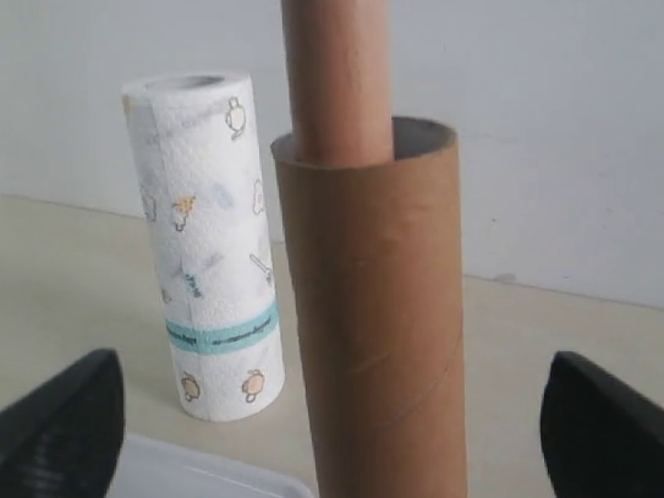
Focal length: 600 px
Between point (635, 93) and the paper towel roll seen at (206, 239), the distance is 34.7 centimetres.
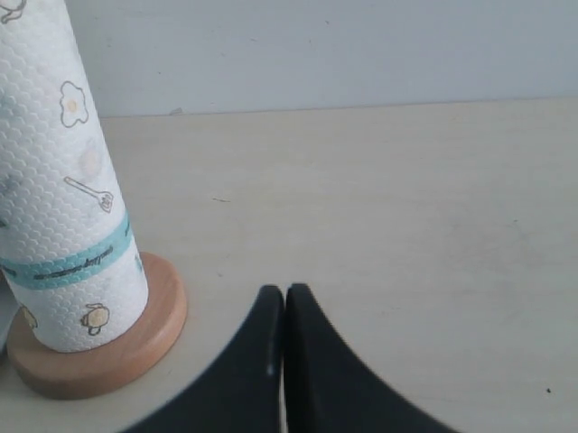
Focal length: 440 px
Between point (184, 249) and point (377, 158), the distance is 25.4 centimetres.
